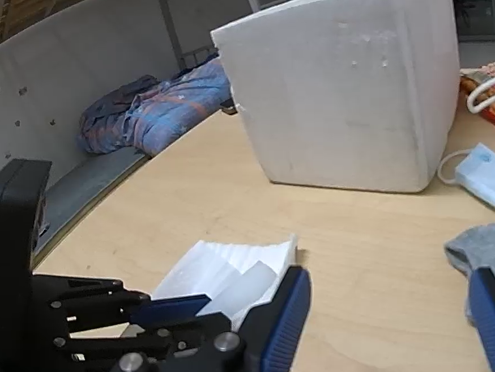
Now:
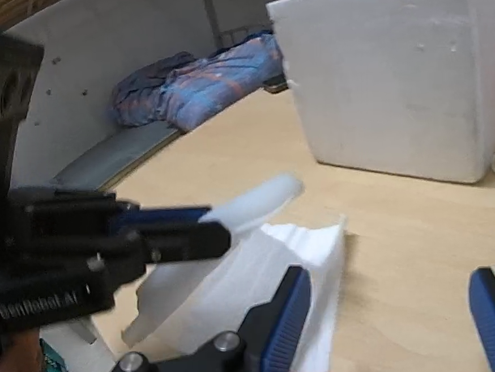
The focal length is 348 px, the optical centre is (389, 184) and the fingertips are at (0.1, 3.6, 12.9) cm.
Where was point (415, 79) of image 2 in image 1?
[353, 96]
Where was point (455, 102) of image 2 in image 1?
[392, 116]
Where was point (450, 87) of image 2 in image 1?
[386, 101]
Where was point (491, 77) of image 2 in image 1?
[431, 87]
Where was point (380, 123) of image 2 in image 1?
[324, 141]
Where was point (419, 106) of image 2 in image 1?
[359, 122]
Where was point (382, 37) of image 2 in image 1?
[318, 57]
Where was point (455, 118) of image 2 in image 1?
[394, 131]
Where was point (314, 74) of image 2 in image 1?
[260, 97]
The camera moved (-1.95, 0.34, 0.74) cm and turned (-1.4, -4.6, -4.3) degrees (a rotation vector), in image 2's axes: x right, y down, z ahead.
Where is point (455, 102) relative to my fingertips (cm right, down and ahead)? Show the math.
Match in image 1: (392, 116)
Lens distortion: too large to triangulate
Depth by eye ≈ 23.1 cm
Right of the camera ≈ 4.5 cm
Down from the camera ≈ -5.6 cm
Offset = (right, down, depth) − fingertips = (4.5, -5.6, 23.1) − (0.1, 3.6, 12.9) = (4.4, -9.2, 10.2) cm
Is that point where the fingertips would close? no
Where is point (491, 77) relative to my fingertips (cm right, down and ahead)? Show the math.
Match in image 1: (431, 87)
Lens distortion: too large to triangulate
Depth by eye ≈ 24.8 cm
Right of the camera ≈ 7.8 cm
Down from the camera ≈ -8.1 cm
Offset = (right, down, depth) − fingertips = (7.8, -8.1, 24.8) − (0.1, 3.6, 12.9) = (7.7, -11.7, 11.9) cm
Is that point where the fingertips would close? no
